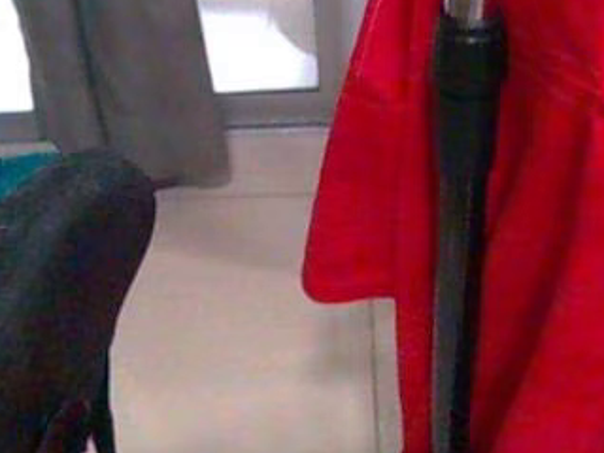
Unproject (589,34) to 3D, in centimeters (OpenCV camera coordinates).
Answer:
(11.0, -7.2, 28.4)

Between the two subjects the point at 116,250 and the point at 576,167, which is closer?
the point at 116,250

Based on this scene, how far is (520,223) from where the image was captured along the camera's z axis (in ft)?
1.222

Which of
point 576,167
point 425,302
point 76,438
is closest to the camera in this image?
point 76,438

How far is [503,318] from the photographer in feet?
1.385

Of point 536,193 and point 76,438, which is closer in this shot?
point 76,438

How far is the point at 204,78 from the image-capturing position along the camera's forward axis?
46.96 inches

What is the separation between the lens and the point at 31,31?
1090 mm

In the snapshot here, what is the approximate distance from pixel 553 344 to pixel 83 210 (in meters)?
0.338

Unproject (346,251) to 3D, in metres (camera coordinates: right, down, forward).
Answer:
(0.028, 0.015, 0.477)

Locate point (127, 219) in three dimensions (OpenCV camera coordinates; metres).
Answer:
(-0.020, -0.001, 0.092)

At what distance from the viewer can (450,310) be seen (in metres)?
0.417

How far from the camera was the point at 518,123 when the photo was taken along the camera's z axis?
1.136ft

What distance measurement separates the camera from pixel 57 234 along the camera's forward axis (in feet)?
0.253

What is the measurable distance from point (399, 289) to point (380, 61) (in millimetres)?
145

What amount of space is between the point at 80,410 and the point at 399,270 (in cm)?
38.2

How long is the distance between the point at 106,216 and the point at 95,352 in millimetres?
15

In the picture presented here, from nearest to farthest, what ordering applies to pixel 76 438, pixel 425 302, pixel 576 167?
pixel 76 438
pixel 576 167
pixel 425 302

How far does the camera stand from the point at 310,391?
1038mm

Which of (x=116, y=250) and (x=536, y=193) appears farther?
(x=536, y=193)

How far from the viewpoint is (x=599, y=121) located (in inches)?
11.89

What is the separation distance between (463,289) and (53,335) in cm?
34.8

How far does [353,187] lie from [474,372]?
130 millimetres
